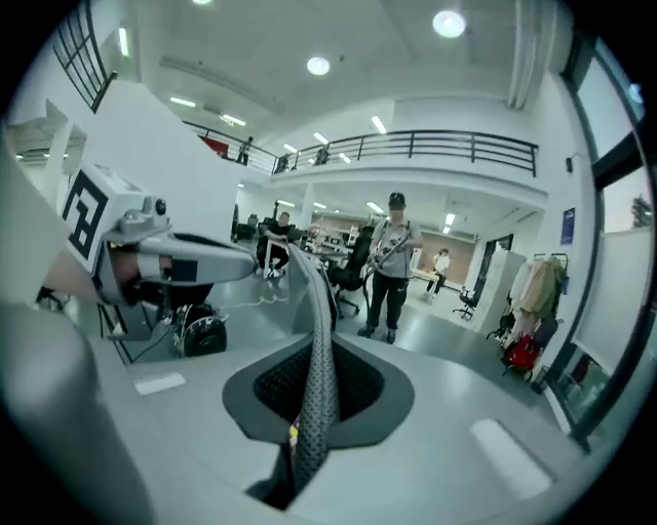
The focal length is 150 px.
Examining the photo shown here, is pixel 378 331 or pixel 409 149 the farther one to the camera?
pixel 409 149

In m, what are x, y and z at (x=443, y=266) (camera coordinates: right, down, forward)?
(3.454, 0.244, 3.982)

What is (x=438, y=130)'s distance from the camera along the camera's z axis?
2073 millimetres

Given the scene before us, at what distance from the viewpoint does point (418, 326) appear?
191.3 cm

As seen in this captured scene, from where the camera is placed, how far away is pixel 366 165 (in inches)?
112.47

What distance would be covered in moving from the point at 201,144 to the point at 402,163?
13.363 ft

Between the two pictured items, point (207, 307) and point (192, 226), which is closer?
point (207, 307)

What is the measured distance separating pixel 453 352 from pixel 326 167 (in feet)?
13.950

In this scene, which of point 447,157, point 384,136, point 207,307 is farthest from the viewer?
point 384,136

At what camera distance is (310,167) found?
3.867 m

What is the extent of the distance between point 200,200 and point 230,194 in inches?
32.83

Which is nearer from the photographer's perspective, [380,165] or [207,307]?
[207,307]

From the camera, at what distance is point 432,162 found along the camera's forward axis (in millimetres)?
2079

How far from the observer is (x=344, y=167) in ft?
10.498

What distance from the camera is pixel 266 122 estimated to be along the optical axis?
192.50 inches

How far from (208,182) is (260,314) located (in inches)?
126.49

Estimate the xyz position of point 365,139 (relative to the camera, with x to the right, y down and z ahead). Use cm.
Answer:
(93.2, -288.8, 319.7)

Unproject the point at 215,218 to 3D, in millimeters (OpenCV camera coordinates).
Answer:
(-2663, -923, 3138)

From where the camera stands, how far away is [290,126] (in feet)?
16.428

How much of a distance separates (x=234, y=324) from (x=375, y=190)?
375.5cm

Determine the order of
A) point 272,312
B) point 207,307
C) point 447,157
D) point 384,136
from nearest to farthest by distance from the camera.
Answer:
point 207,307
point 272,312
point 447,157
point 384,136

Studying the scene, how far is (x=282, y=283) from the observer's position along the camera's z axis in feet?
8.293

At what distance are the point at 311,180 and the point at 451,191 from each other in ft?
10.847
